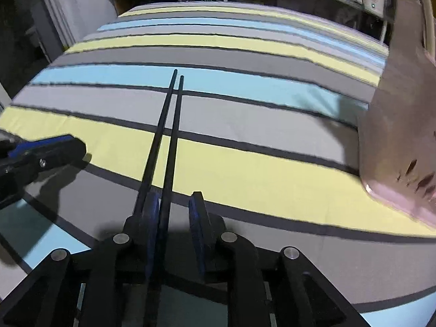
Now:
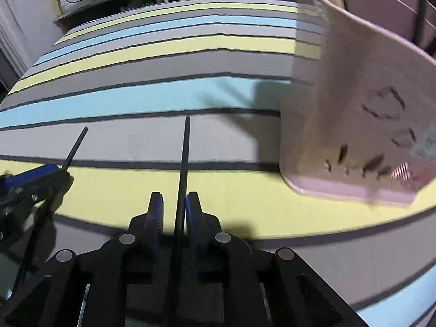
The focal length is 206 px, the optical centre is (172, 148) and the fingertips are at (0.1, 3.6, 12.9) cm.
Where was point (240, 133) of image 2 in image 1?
[332, 137]
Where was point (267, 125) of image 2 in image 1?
[349, 136]
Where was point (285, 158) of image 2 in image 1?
[364, 166]
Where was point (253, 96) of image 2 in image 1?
[337, 108]
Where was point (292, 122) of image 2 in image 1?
[372, 136]
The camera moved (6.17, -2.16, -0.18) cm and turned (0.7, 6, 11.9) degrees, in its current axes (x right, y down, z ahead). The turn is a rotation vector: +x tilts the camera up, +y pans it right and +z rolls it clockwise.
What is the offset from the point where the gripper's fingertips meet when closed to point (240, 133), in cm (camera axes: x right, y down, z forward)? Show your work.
Same point in image 1: (332, 137)
Lens distortion: too large to triangulate
Depth by eye ≈ 14.8 cm
Right of the camera ≈ 5.1 cm
Down from the camera ≈ -1.1 cm
Offset = (right, down, depth) - fingertips = (5.1, -1.1, 14.8) - (0.1, 3.6, 12.9) = (5.0, -4.7, 1.9) cm
Between the fingers? no
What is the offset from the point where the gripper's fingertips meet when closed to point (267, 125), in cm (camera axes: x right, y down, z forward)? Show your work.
Same point in image 1: (349, 136)
Lens distortion: too large to triangulate
Depth by eye ≈ 14.6 cm
Right of the camera ≈ 7.3 cm
Down from the camera ≈ -1.7 cm
Offset = (right, down, depth) - fingertips = (7.3, -1.7, 14.6) - (0.1, 3.6, 12.9) = (7.2, -5.3, 1.7) cm
Between the fingers? no
